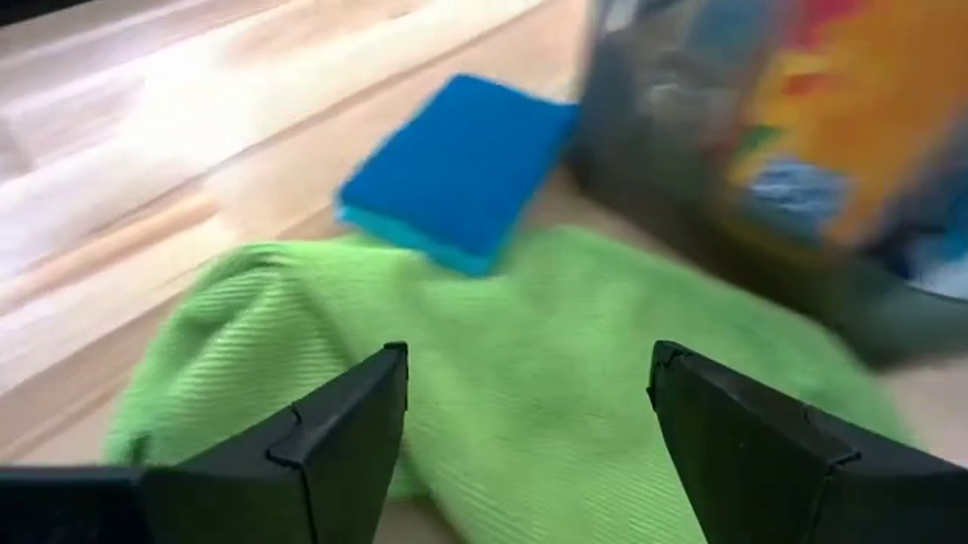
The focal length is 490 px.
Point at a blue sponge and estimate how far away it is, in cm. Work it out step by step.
Pixel: (459, 168)
Edges: (395, 133), (532, 197)
Apparent size = √((532 - 395)² + (197 - 133)²) = 151 px
Physical size ≈ 6.2 cm
Distance from the camera = focal length × physical size / apparent size = 490 × 6.2 / 151 = 20.1 cm
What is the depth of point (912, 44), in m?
0.137
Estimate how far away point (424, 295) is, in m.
0.157
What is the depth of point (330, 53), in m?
0.255
